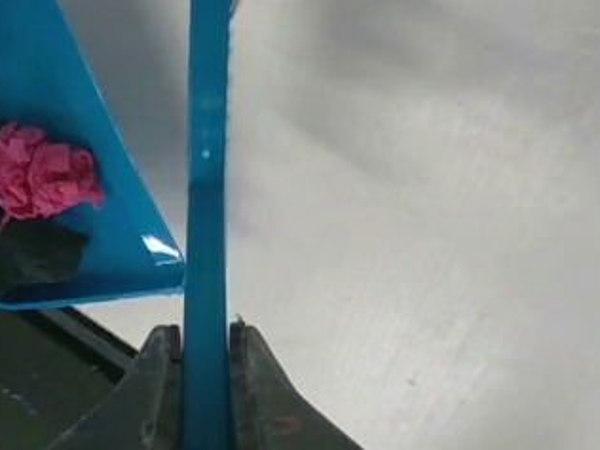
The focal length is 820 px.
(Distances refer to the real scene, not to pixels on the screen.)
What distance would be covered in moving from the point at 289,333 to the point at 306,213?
0.061 meters

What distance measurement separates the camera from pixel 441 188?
0.295 meters

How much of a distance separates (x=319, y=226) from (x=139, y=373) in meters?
0.218

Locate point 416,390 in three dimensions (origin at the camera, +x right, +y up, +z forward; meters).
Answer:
(0.046, -0.067, 0.339)

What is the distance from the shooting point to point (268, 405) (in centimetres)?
10.1

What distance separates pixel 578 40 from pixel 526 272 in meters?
0.082

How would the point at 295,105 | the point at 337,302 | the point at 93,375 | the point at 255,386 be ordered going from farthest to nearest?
the point at 93,375 > the point at 337,302 > the point at 295,105 > the point at 255,386

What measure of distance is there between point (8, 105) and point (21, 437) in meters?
0.257

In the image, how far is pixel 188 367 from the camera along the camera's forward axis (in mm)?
117

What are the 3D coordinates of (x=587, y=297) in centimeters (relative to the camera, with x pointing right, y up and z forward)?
(9.5, -2.4, 28.7)

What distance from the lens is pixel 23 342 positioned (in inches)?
18.29

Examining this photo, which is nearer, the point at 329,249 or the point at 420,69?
the point at 420,69

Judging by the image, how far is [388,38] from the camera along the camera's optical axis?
0.281 m

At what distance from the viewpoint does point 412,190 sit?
0.301 meters

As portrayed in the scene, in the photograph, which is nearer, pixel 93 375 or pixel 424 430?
pixel 424 430

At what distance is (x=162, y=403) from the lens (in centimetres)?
10.0

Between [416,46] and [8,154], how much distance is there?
16.2 centimetres

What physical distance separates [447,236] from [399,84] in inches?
2.27

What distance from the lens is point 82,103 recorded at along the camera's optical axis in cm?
31.5

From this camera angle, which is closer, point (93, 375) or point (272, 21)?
point (272, 21)

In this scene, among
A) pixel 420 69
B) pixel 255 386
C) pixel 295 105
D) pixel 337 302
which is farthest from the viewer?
pixel 337 302

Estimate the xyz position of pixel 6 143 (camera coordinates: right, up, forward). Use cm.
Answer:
(-11.9, 3.3, 31.8)

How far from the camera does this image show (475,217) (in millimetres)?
294
